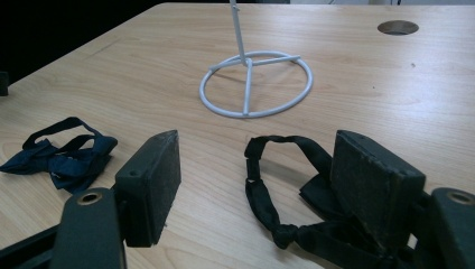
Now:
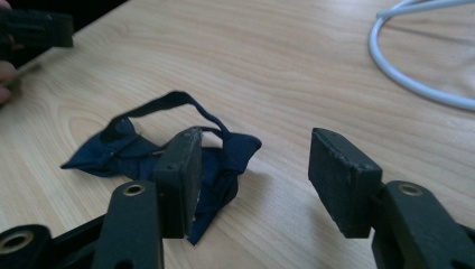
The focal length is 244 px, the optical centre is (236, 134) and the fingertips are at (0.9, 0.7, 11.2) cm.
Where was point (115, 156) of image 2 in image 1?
[33, 157]
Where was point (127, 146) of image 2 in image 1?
[40, 150]
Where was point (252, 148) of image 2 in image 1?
[109, 142]
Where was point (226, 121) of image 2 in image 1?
[109, 134]
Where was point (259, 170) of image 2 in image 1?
[120, 156]
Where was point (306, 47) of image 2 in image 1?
[168, 88]
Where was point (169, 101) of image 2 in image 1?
[69, 123]
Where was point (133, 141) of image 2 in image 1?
[45, 147]
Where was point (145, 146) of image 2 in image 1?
[52, 149]
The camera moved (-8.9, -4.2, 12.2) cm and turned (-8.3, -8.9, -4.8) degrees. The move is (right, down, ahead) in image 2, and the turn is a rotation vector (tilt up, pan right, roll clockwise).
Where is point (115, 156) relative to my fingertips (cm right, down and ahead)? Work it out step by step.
Same point in image 1: (33, 157)
Lens distortion: small
Corrected for the turn = (33, 157) rotated by (8.3, 8.9, 4.8) degrees = (90, 107)
Parallax in y = 107 - 156 = -49 px
Pixels from centre = 107 - 134 = -27 px
Depth = (focal length × move down - pixels from centre × move ahead) / parallax = (244 × (-4.2) - (-27) × 12.2) / (-49) = (-1024.8 - (-329.4)) / (-49) = -695.4 / (-49) = 14.2 cm
Right of the camera = (x - centre x) × depth / focal length = (115 - 236) × 14.2 / 244 = -7.0 cm
Down from the camera = (y - centre y) × depth / focal length = (156 - 134) × 14.2 / 244 = 1.3 cm
Offset = (right, down, depth) - fingertips = (-7.0, 1.3, 14.2) - (0.9, 0.7, 11.2) = (-7.9, 0.6, 3.0) cm
Between the fingers? no
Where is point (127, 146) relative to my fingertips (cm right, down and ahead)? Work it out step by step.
Same point in image 1: (40, 150)
Lens distortion: small
Corrected for the turn = (40, 150) rotated by (8.3, 8.9, 4.8) degrees = (96, 101)
Parallax in y = 101 - 146 = -45 px
Pixels from centre = 101 - 134 = -33 px
Depth = (focal length × move down - pixels from centre × move ahead) / parallax = (244 × (-4.2) - (-33) × 12.2) / (-45) = (-1024.8 - (-402.6)) / (-45) = -622.2 / (-45) = 13.8 cm
Right of the camera = (x - centre x) × depth / focal length = (127 - 236) × 13.8 / 244 = -6.2 cm
Down from the camera = (y - centre y) × depth / focal length = (146 - 134) × 13.8 / 244 = 0.7 cm
Offset = (right, down, depth) - fingertips = (-6.2, 0.7, 13.8) - (0.9, 0.7, 11.2) = (-7.1, 0.0, 2.6) cm
Between the fingers? no
